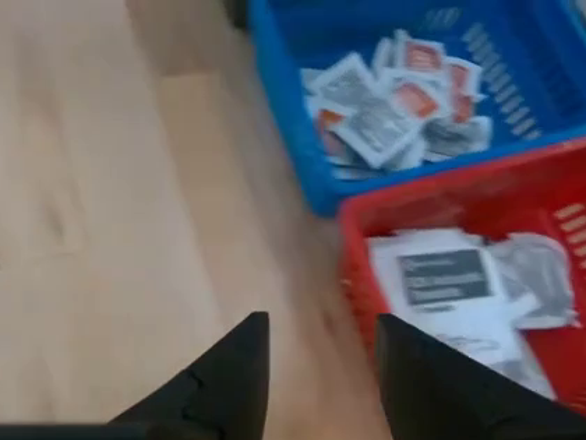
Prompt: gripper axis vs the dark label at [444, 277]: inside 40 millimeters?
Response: No.

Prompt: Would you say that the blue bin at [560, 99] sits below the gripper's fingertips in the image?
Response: No.

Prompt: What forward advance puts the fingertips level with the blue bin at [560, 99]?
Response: 139 millimeters.

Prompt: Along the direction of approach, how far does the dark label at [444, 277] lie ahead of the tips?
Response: 66 millimeters.

